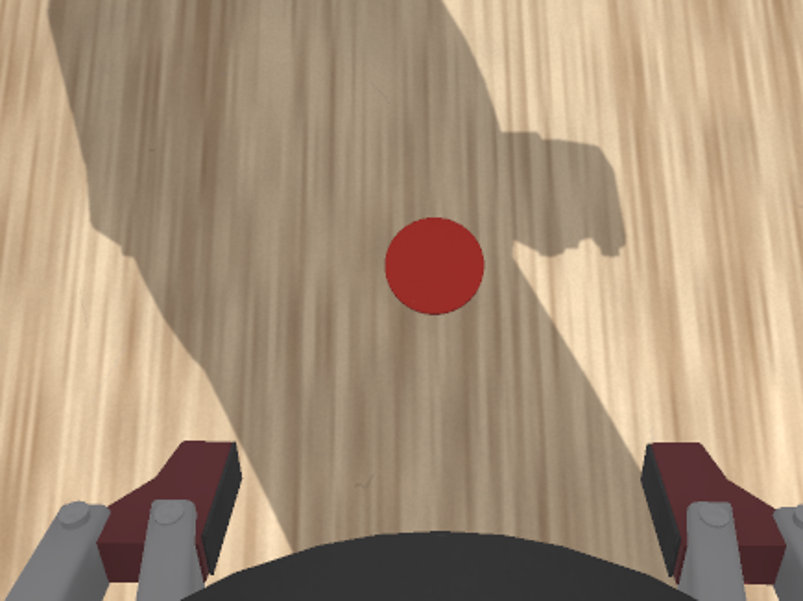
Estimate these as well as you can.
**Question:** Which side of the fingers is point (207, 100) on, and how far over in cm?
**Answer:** 6 cm to the left

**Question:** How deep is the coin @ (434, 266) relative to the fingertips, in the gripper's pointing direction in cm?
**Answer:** about 7 cm

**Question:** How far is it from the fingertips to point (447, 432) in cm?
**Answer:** about 5 cm

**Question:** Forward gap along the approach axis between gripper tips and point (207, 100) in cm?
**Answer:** about 10 cm

